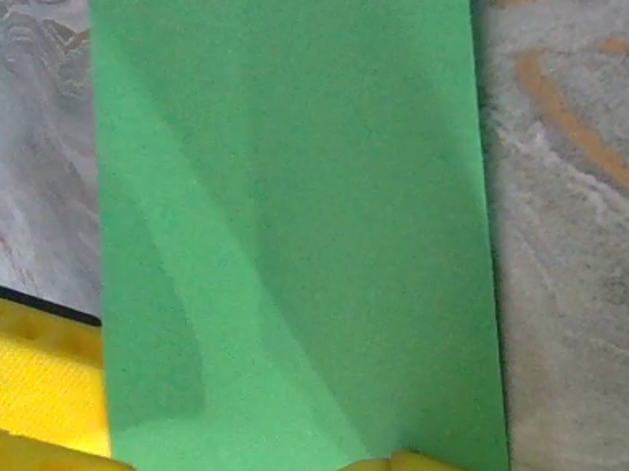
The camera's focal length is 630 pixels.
Can you tell me whether the spot at pixel x=121, y=330 or the spot at pixel x=436, y=26 is closer to the camera?
The spot at pixel x=436, y=26
Can you tell me whether the spot at pixel x=118, y=151 or the spot at pixel x=398, y=267 is closer to the camera?
The spot at pixel x=398, y=267
The spot at pixel x=562, y=362 — depth?
66 mm
is the camera less than 200 mm away from the spot at pixel x=441, y=77
Yes
From the camera, how far is the spot at pixel x=467, y=179?
70 mm
Could you work out the distance between the spot at pixel x=398, y=267 and the spot at pixel x=467, y=179?
17 mm
